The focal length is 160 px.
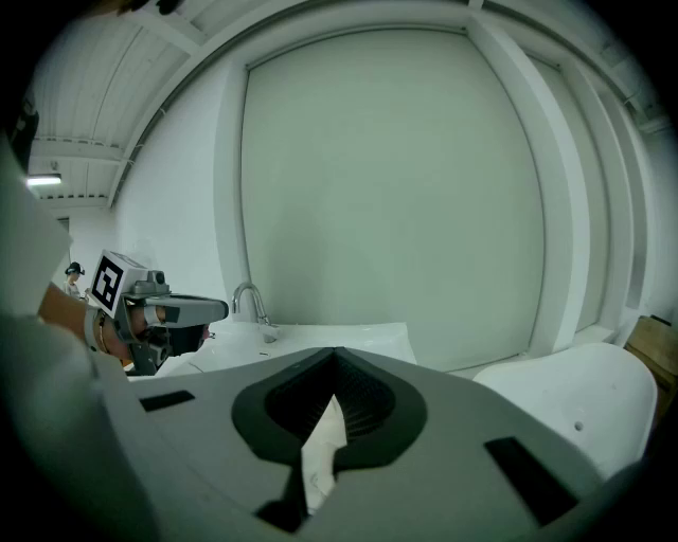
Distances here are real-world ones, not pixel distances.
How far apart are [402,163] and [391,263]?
41.5 centimetres

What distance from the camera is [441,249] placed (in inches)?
22.96

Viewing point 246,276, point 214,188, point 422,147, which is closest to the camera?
point 422,147

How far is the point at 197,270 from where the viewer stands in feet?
2.28

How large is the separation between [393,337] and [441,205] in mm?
541

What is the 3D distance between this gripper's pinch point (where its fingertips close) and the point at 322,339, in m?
0.50

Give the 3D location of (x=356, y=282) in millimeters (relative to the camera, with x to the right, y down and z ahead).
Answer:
(75, 55, 675)

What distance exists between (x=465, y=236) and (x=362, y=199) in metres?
0.46

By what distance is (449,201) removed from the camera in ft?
1.78

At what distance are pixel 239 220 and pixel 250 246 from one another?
0.503 feet

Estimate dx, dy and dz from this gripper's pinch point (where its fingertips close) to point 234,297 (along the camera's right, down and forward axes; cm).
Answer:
(-29.9, 3.2, 31.2)

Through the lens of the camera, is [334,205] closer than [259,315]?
No

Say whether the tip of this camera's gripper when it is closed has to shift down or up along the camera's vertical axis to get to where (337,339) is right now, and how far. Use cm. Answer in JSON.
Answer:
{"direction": "down", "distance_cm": 20.3}

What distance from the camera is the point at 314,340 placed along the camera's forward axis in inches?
22.08

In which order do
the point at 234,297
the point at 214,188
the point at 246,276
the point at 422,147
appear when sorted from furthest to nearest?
the point at 246,276 → the point at 214,188 → the point at 422,147 → the point at 234,297

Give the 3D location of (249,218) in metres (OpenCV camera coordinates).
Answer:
(-0.458, -0.260, 0.738)

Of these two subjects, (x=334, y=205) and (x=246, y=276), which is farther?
(x=246, y=276)

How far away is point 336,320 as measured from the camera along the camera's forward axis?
0.72m

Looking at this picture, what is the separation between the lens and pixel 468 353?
61.7cm

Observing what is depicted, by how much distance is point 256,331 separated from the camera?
0.61 m

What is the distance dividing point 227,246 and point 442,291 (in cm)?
100.6

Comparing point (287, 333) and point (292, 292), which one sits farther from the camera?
point (292, 292)

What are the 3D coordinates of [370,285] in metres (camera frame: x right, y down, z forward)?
(0.133, 0.068, 0.666)

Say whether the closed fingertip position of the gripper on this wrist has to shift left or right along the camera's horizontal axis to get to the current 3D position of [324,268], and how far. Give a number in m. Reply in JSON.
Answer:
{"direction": "left", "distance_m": 0.055}

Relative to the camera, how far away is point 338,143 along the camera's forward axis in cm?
59.2

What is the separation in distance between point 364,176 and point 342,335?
63.0 centimetres

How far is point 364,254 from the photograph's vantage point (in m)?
0.65
